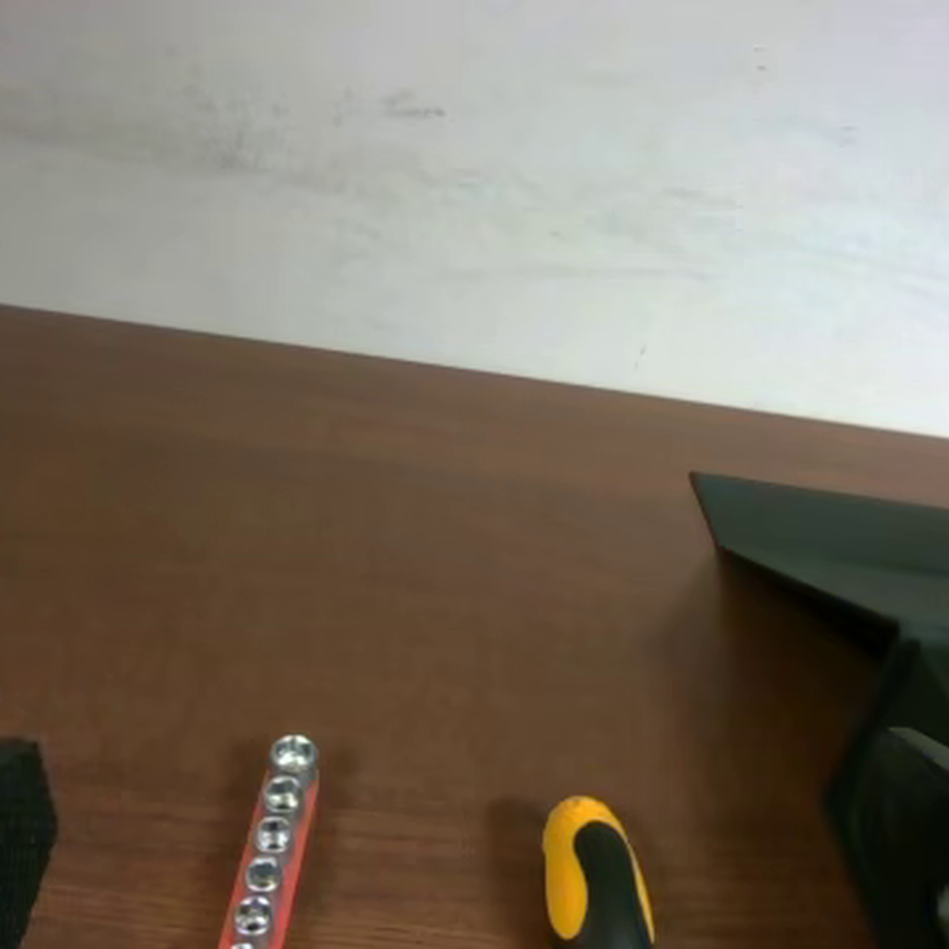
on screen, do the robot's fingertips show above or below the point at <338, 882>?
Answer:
above
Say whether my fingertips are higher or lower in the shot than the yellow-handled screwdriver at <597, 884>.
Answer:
higher
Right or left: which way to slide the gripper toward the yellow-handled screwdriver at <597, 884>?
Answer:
right
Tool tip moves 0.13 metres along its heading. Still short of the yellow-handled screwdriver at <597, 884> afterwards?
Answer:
no
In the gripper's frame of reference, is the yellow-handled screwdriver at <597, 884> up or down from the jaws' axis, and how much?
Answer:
down by 0.139 metres
